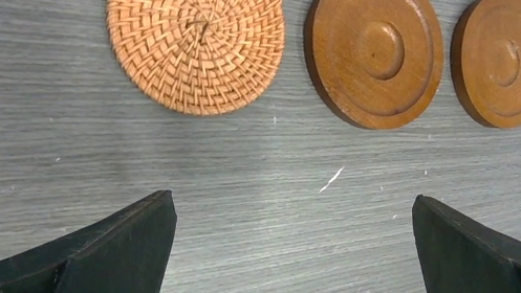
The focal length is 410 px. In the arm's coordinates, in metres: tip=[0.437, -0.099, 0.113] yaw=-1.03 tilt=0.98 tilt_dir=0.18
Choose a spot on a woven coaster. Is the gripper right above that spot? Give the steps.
Woven coaster: pixel (197, 24)
Where the gripper would land: (216, 185)
Offset right in the picture ≈ -0.014 m
Offset up in the picture ≈ 0.088 m
Picture right, in the arm's axes = (cos(yaw), sin(yaw)) = (cos(-1.03), sin(-1.03)) = (0.515, -0.857)
Picture up, in the arm's axes = (-sin(yaw), cos(yaw)) = (0.857, 0.515)
Move = offset right × picture right + offset up × picture up = -0.014 × (0.515, -0.857) + 0.088 × (0.857, 0.515) = (0.068, 0.057) m
Target = tip + move = (0.437, -0.099) + (0.068, 0.057) = (0.505, -0.042) m
Length of the move = √(0.068² + 0.057²) = 0.089 m
Lined up (within 0.02 m)? 0.089 ≥ 0.02, so no
